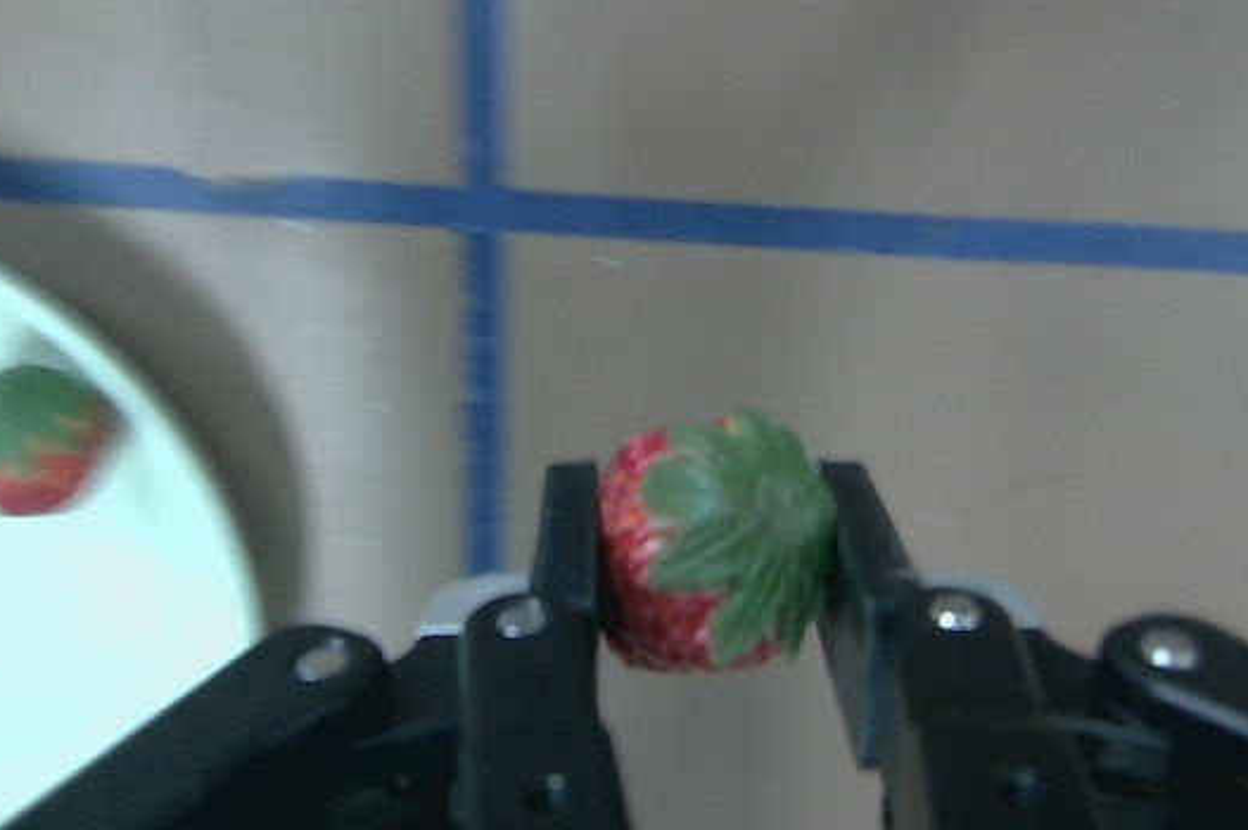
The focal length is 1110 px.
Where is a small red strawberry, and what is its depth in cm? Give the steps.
Pixel: (717, 515)
Edge pixels: (713, 426), (724, 668)
Span in the image = √((724 - 713)² + (668 - 426)²) = 242 px
True span ≈ 3.0 cm
Distance from the camera = focal length × true span / span in the image = 1110 × 3.0 / 242 = 13.8 cm
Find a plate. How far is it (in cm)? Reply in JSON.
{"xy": [17, 641], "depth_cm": 27.0}
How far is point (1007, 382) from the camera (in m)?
0.259
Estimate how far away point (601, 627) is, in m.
0.139
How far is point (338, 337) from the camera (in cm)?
25.1
